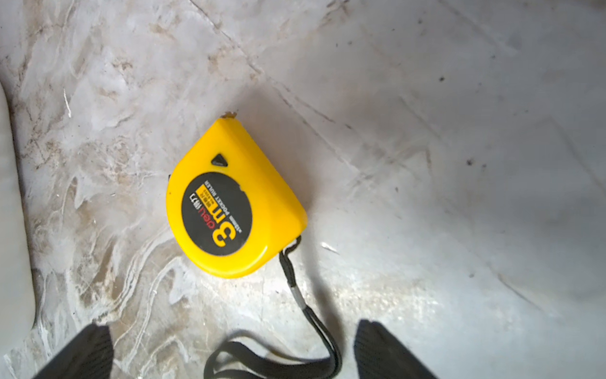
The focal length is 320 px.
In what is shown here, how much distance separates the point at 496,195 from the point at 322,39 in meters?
0.083

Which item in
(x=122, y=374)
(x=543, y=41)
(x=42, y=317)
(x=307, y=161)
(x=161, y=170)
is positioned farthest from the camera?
(x=42, y=317)

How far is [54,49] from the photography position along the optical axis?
180 mm

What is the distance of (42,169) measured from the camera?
0.675 ft

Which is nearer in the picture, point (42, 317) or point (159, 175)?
point (159, 175)

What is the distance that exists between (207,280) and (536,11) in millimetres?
174

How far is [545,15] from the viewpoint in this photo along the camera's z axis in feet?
0.384

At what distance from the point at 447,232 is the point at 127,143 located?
6.60 inches

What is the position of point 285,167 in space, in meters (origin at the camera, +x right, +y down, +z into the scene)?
(-0.009, -0.010, 0.152)

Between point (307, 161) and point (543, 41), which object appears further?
point (307, 161)

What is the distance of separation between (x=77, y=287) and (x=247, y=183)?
18.1 centimetres

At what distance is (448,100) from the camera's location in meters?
0.130

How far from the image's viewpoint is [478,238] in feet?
0.452

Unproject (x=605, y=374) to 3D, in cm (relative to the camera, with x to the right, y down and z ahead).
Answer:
(9.6, 5.6, 13.7)

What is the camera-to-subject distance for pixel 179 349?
0.649 feet

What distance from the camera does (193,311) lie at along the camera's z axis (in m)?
0.188

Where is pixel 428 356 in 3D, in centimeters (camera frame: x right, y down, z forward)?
(4.8, 6.2, 15.3)

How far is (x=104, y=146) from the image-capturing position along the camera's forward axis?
183mm

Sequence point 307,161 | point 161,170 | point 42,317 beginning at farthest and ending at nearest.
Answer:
point 42,317
point 161,170
point 307,161

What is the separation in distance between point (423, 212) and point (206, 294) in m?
0.119

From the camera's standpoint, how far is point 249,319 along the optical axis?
0.177m

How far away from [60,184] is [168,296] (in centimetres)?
11.1
